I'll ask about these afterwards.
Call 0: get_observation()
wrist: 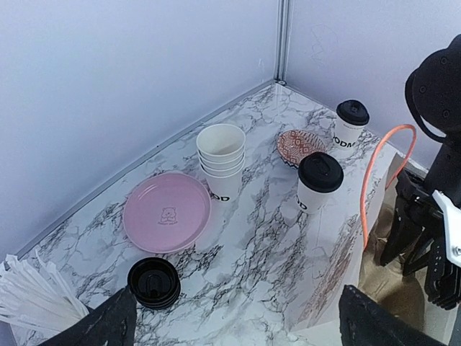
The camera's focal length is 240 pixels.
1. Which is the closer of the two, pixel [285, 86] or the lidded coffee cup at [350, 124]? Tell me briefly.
The lidded coffee cup at [350, 124], I think.
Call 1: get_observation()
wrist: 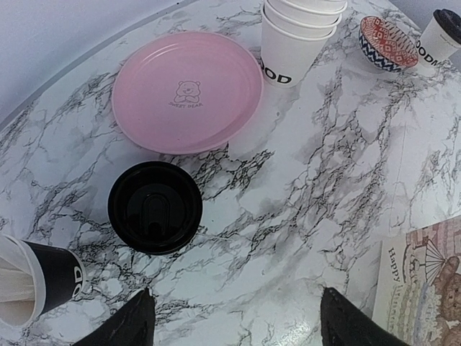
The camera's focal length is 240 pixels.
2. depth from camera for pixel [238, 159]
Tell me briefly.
About 29.3 centimetres from the camera.
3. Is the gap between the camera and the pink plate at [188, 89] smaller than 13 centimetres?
No
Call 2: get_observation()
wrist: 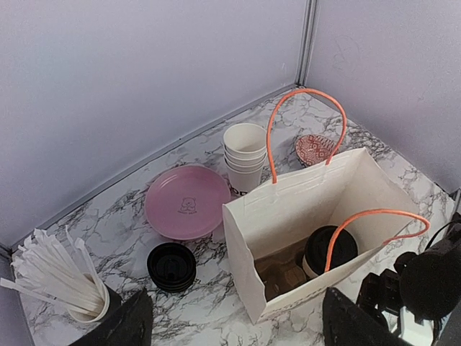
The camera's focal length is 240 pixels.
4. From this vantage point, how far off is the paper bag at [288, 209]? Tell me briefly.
Close to 32.4 centimetres.
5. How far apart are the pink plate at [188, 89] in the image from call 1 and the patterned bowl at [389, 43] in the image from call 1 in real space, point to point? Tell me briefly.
Just about 37.6 centimetres.
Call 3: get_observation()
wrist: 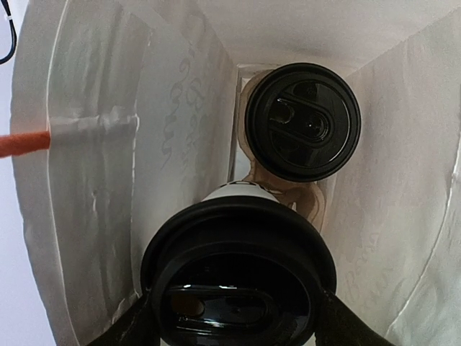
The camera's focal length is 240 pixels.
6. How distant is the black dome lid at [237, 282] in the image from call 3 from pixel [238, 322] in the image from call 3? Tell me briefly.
About 2.0 centimetres.
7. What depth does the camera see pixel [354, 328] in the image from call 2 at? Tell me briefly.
That's 6.2 centimetres.
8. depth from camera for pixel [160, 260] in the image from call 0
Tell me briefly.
40.6 centimetres from the camera.
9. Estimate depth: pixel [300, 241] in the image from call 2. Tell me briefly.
About 44.5 centimetres.
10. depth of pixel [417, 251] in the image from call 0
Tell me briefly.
Pixel [417, 251] in the image from call 0 sits about 20.2 centimetres away.
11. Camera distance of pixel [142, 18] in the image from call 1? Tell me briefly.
About 35.8 centimetres from the camera.
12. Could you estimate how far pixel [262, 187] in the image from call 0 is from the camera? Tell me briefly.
It's roughly 55.9 centimetres from the lens.
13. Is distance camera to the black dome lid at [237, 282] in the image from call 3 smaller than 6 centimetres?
No
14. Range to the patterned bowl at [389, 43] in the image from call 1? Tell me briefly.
Estimated at 34.2 centimetres.
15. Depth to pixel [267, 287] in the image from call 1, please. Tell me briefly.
That's 25.6 centimetres.
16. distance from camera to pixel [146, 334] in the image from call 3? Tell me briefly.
The camera is 6.4 centimetres from pixel [146, 334] in the image from call 3.
